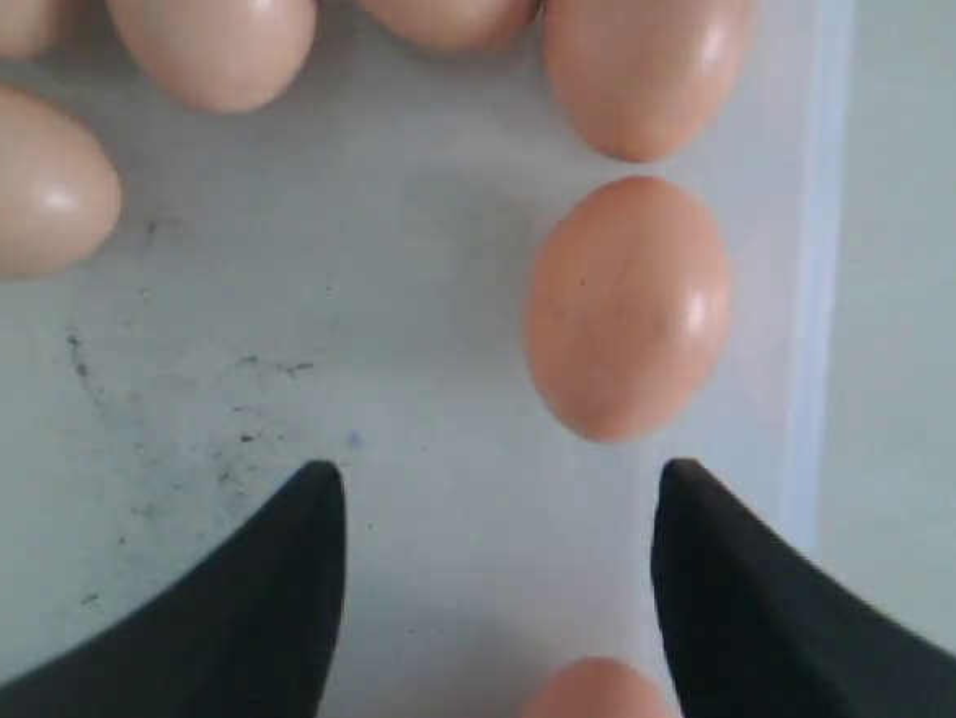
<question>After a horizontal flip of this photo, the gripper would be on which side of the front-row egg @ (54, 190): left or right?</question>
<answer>left</answer>
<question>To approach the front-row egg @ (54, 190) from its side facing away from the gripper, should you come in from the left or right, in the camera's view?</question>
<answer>left</answer>
